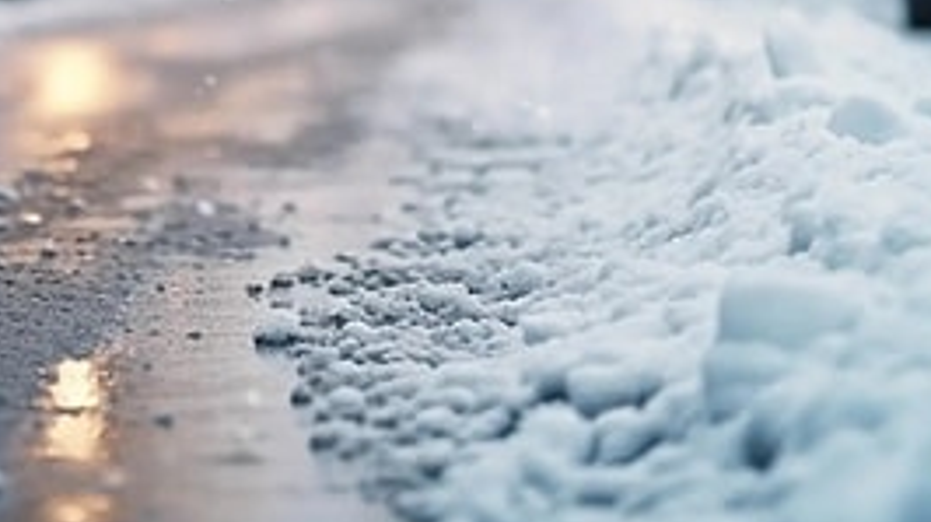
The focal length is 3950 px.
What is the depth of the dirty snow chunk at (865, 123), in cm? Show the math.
Edges: (831, 110), (901, 132)
Physical span ≈ 13.2 cm
Span in pixels = √((901 - 831)² + (132 - 110)²) = 73 px
Depth = focal length · physical span / span in pixels = 3950 · 13.2 / 73 = 714.2 cm
